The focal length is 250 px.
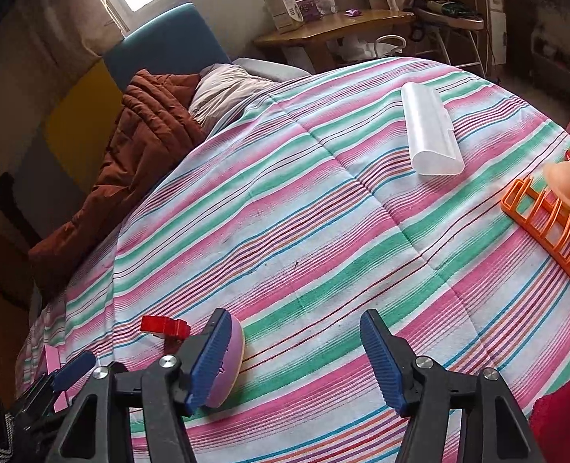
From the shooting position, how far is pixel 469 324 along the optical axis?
0.392 feet

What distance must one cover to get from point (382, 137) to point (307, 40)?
58.1 cm

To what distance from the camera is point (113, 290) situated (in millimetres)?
270

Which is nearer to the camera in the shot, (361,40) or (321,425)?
(321,425)

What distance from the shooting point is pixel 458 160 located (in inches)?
6.90

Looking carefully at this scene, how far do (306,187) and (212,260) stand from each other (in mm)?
120

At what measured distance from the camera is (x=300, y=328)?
0.170 meters

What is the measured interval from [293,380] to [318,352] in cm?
2.7

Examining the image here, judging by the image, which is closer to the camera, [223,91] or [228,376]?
[228,376]

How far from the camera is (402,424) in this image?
0.103 metres

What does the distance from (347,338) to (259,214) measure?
0.488 ft

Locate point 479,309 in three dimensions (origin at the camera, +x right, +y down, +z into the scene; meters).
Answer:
(0.131, 0.050, 0.122)

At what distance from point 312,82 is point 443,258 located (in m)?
0.372

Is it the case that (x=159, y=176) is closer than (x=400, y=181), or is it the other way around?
(x=400, y=181)

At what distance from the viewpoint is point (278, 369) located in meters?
0.158

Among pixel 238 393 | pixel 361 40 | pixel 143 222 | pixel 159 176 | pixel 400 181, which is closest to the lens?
pixel 238 393

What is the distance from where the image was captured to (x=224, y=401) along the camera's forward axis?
0.506ft

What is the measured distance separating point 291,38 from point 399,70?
1.607ft

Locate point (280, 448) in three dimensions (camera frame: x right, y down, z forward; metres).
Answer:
(-0.005, 0.148, 0.121)

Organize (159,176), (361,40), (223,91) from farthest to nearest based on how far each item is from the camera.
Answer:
(361,40)
(223,91)
(159,176)

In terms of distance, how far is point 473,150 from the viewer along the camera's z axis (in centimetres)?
19.2

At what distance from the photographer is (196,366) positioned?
0.075 metres

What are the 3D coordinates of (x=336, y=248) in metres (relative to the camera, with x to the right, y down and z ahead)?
(0.042, 0.013, 0.196)
